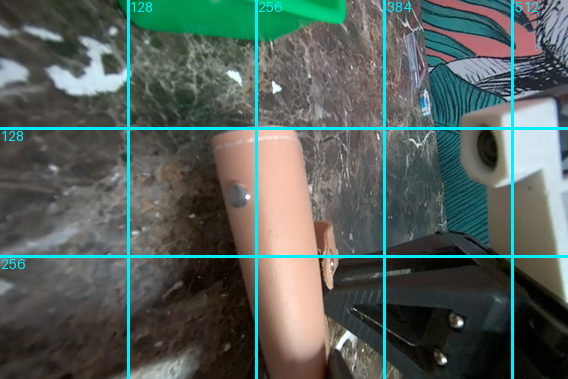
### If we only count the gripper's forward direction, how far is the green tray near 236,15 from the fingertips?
4.9 centimetres

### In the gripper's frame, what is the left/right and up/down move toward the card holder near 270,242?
Left by 0.7 centimetres; up by 4.8 centimetres

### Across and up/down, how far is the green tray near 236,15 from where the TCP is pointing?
Left by 2.0 centimetres; up by 10.7 centimetres

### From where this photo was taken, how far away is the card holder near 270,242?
7.5 centimetres

